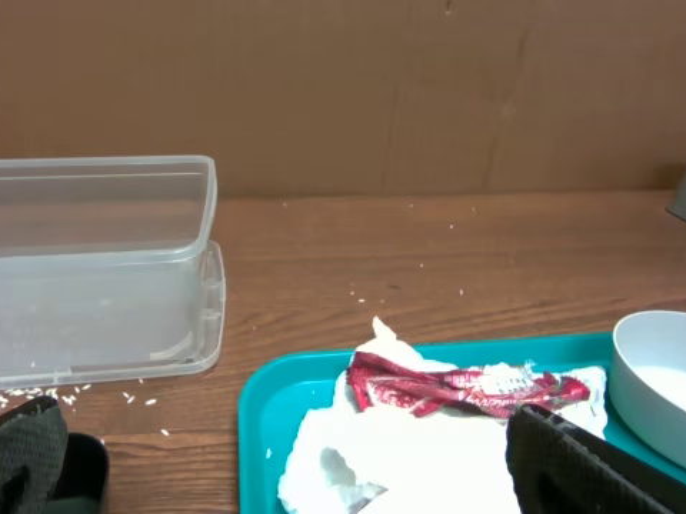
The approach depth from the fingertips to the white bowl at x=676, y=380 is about 184 mm.
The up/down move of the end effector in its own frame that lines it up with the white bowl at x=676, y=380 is 149 mm down.
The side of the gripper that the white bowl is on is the right.
